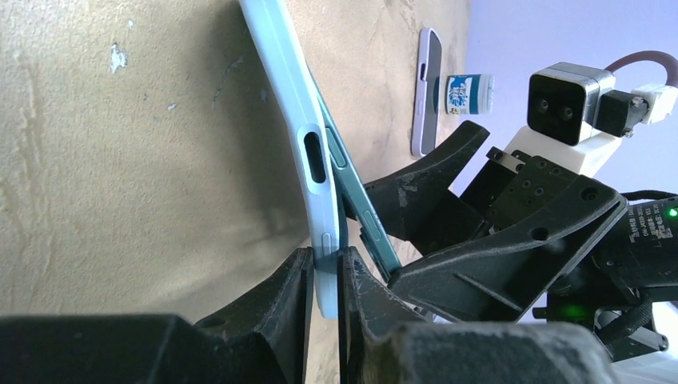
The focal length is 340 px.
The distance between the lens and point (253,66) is 161 millimetres.
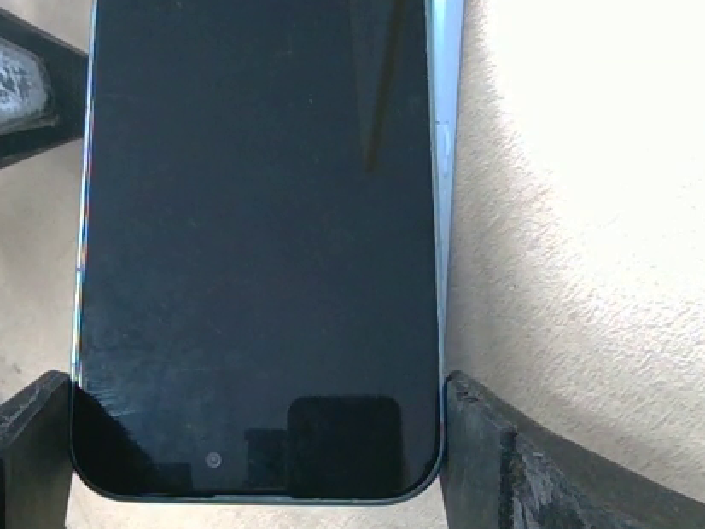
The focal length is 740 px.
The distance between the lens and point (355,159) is 145 millimetres.
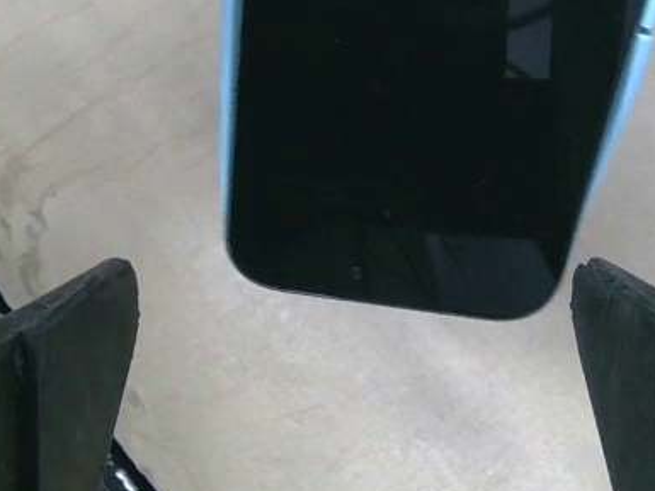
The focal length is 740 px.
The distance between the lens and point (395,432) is 268 millimetres.
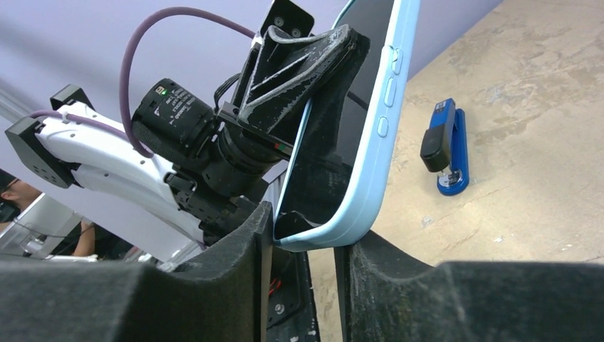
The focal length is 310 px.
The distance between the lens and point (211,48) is 590 millimetres.
